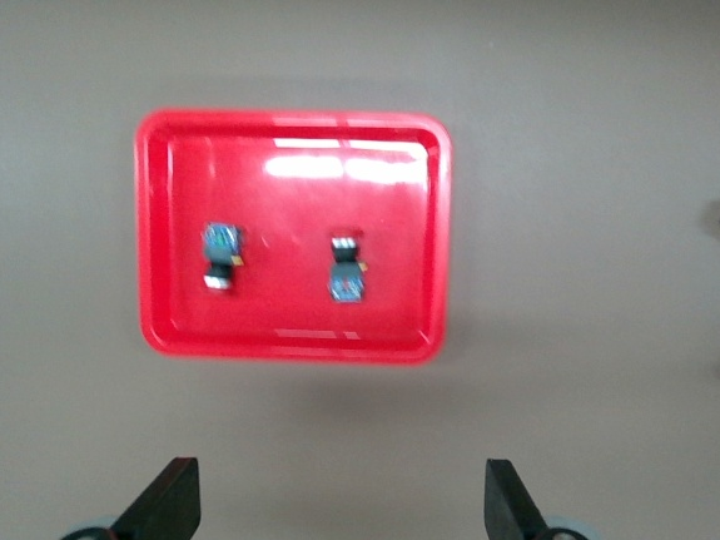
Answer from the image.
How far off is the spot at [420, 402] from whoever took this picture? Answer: 21.8 inches
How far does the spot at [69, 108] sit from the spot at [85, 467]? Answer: 16.6 inches
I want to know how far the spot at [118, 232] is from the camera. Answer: 22.0 inches
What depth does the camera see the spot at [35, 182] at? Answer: 22.0 inches
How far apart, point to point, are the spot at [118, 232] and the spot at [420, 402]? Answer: 15.6 inches
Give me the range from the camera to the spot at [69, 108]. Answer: 21.6 inches
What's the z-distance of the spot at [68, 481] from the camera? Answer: 23.2 inches
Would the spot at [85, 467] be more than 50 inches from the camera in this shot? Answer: Nope
